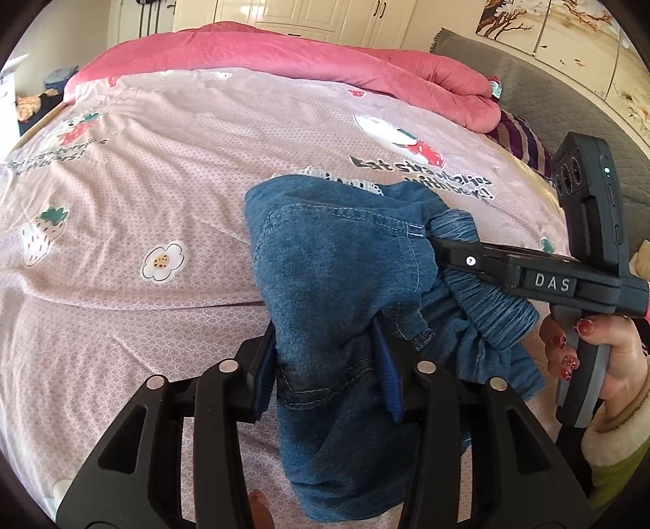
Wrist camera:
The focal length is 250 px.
<question>How far off is the blue denim pants at (337, 265) from whoever took this picture (centimetres)? A rough figure will do.</question>
<answer>11 cm</answer>
<question>How far off is point (415, 169) from whoever took this picture (centimetres)? A rough figure will do.</question>
<answer>30 cm</answer>
<question>How far off is the pink printed bedsheet at (122, 183) from whoever took this picture (centimetres)? A rough figure will do.</question>
<answer>17 cm</answer>
<question>How far off is the pink quilt at (284, 53) from whoever took this picture (centimetres)? A rough figure will do.</question>
<answer>44 cm</answer>
<question>How far off is point (275, 103) from whoever took this picture (centimetres)? A rough figure will do.</question>
<answer>34 cm</answer>
<question>How far off is point (373, 237) from whoever took this picture (centimetres)? A rough figure will do.</question>
<answer>12 cm</answer>
<question>Camera-to-point (437, 58) range (centimetres)? A rough figure will do.</question>
<answer>72 cm</answer>
<question>What is the depth value of point (132, 124) (centimetres)? A rough figure will do.</question>
<answer>23 cm</answer>
